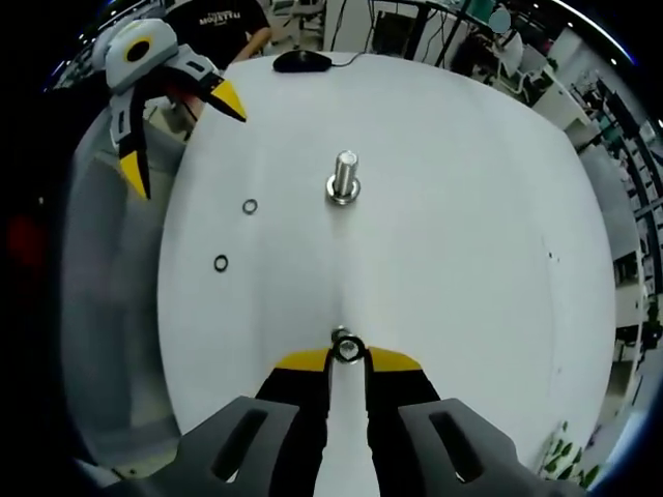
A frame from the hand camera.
Q1. please estimate depth for the surface at [471, 377]
1. 10.4 cm 2. 19.5 cm
A1. 2

Q2. camera to the surface at [228, 337] distance pls
1. 5.8 cm 2. 19.0 cm 3. 8.6 cm 4. 12.8 cm
A2. 2

Q3. What is the depth value of the surface at [322, 258]?
1. 10.7 cm 2. 21.7 cm
A3. 2

Q4. Estimate the camera's range to the surface at [361, 136].
1. 6.8 cm 2. 26.0 cm 3. 13.3 cm
A4. 2

Q5. From this vantage point, how far off is the surface at [259, 192]?
1. 23.0 cm 2. 41.4 cm 3. 7.1 cm 4. 12.8 cm
A5. 1

